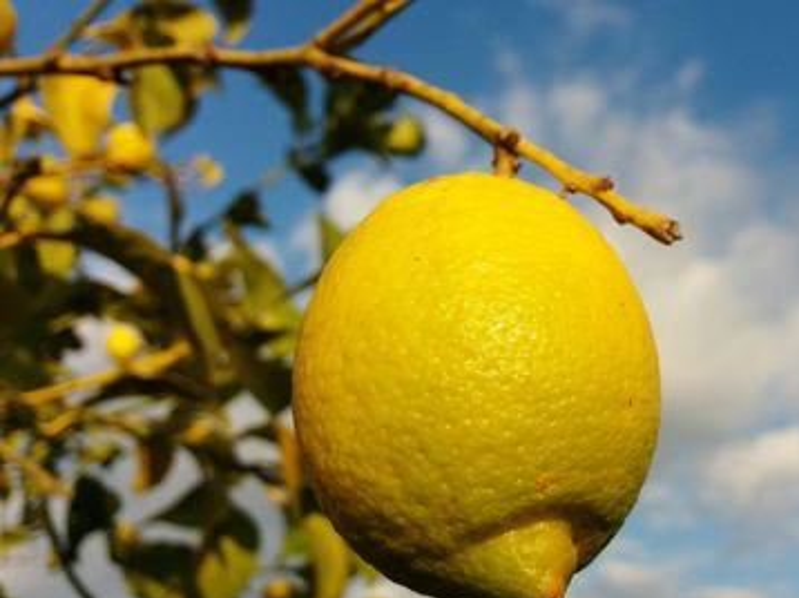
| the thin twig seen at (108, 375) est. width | 0.5 centimetres |
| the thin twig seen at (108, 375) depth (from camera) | 69.9 centimetres |
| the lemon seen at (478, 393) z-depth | 42.4 centimetres |
